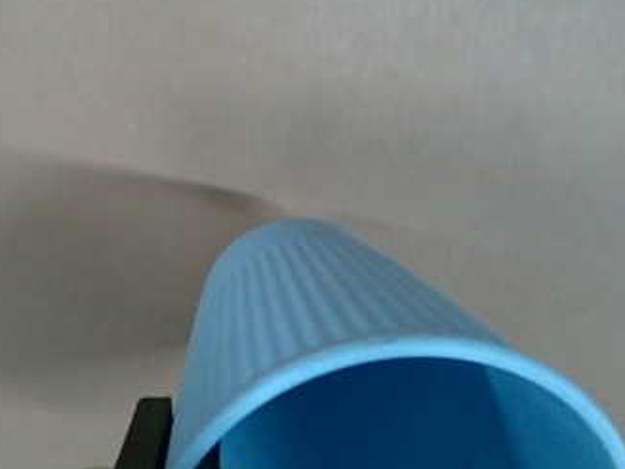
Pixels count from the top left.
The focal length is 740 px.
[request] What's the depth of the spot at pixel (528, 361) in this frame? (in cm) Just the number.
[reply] 12.5
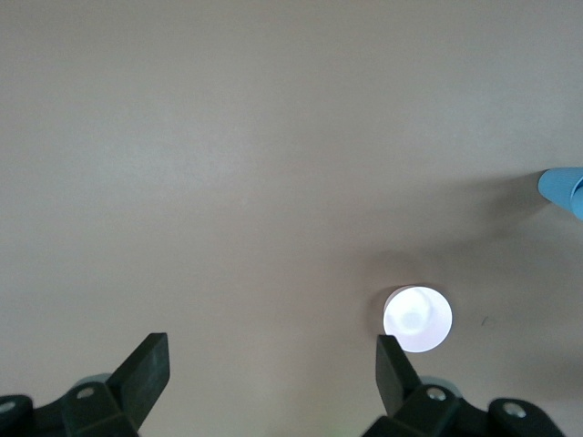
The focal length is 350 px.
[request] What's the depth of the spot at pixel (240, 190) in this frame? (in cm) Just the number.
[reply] 62.3
